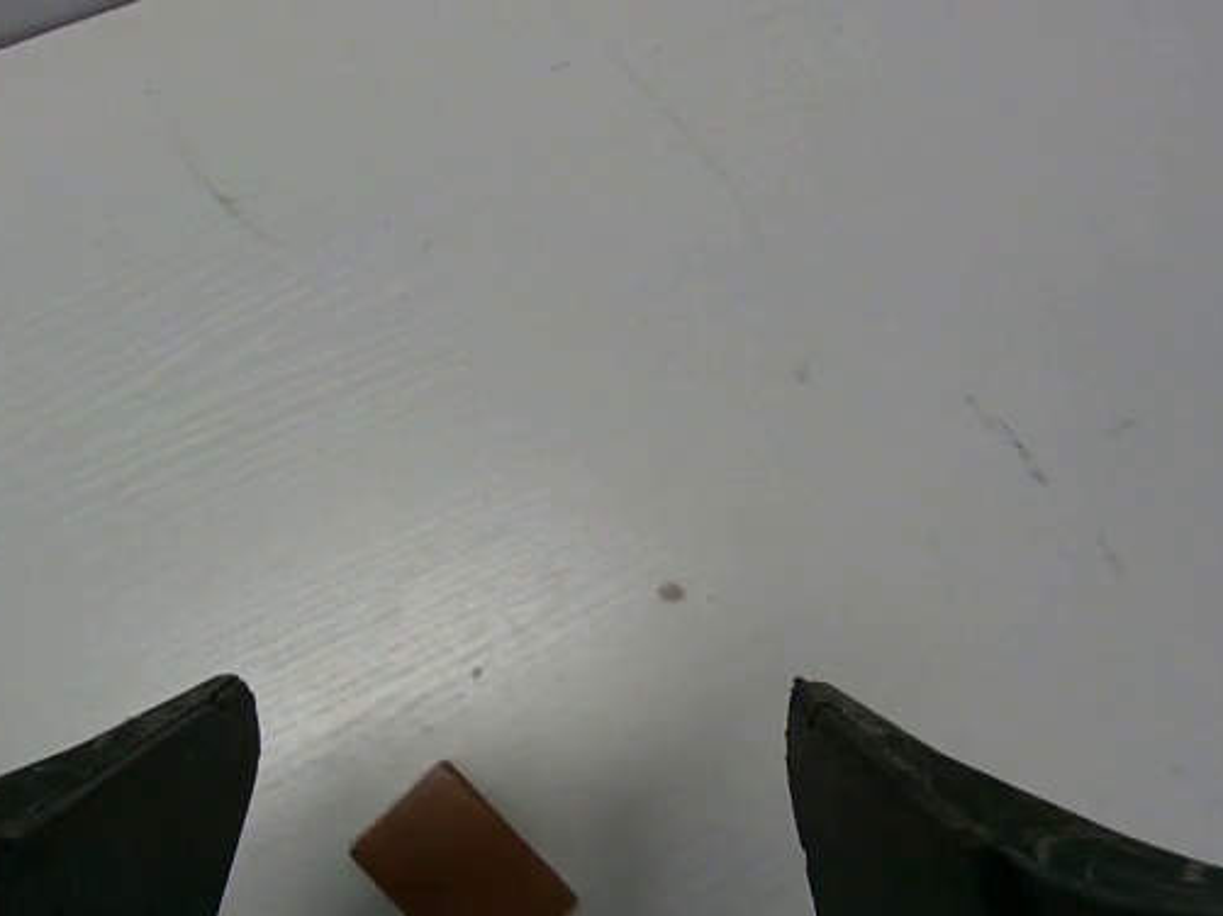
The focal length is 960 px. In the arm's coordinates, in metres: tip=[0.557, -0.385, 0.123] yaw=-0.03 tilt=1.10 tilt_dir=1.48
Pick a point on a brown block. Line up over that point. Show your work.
Brown block: pixel (442, 853)
Where the gripper would land: (485, 739)
Gap right in the picture ≈ -0.010 m
Gap up in the picture ≈ -0.026 m
Picture right, in the arm's axes = (cos(yaw), sin(yaw)) = (cos(-0.03), sin(-0.03)) = (1.000, -0.030)
Picture up, in the arm's axes = (-sin(yaw), cos(yaw)) = (0.030, 1.000)
Move = gap right * picture right + gap up * picture up = -0.010 * (1.000, -0.030) + (-0.026) * (0.030, 1.000) = (-0.011, -0.026) m
Goal = tip + move = (0.557, -0.385) + (-0.011, -0.026) = (0.546, -0.411) m
Distance to move = sqrt((-0.011)^2 + (-0.026)^2) = 0.028 m
Lined up before moving (within 0.02 m)? 0.028 >= 0.02, so no
